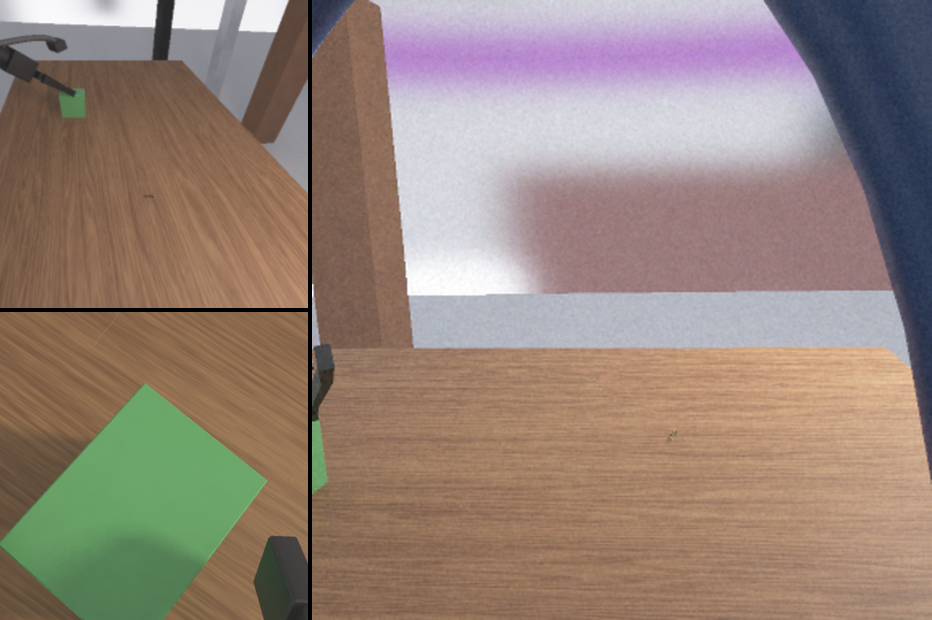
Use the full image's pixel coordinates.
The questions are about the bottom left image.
Operator: how far till the fingertips are even with the block
(in cm)
Robot: 1.6 centimetres along the approach axis.
Operator: what sideways move puts the gripper in line with the block (cm)?
Robot: 0.2 centimetres to the right or so.
